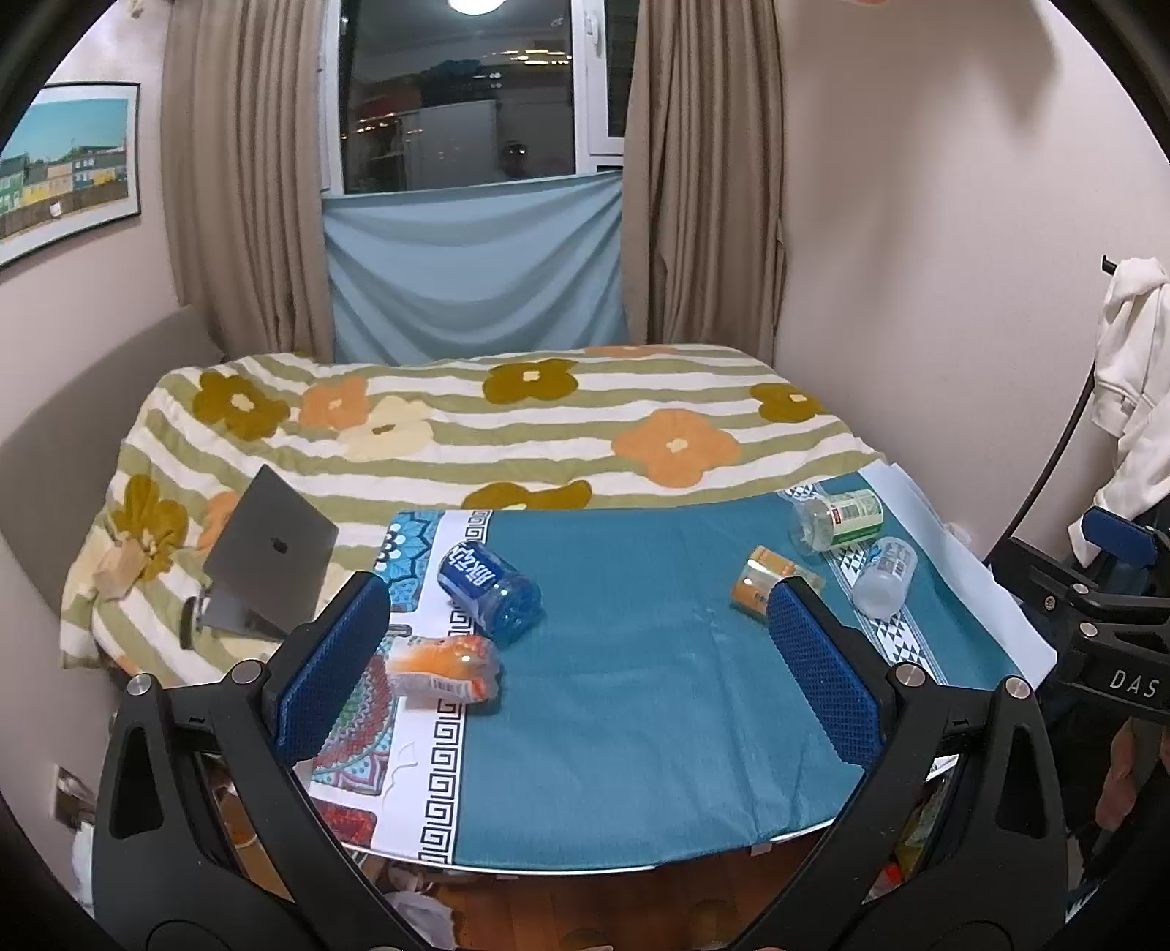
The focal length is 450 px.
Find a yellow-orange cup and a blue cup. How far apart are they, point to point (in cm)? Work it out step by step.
Yellow-orange cup: at (761, 582), depth ≈ 37.2 cm
Blue cup: at (488, 595), depth ≈ 36.2 cm
Difference in the image plane ≈ 24.0 cm
Depth difference = 37.2 − 36.2 = 1.0 cm
Straight-line distance = √(difference in the image plane² + depth difference²) = √(24.0² + 1.0²) = 24.0 cm
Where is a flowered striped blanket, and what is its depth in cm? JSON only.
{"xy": [469, 418], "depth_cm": 105.4}
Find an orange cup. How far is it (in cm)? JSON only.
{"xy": [447, 668], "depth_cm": 30.3}
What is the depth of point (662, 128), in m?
1.15
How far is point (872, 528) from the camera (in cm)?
43.1
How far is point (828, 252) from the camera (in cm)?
110.6
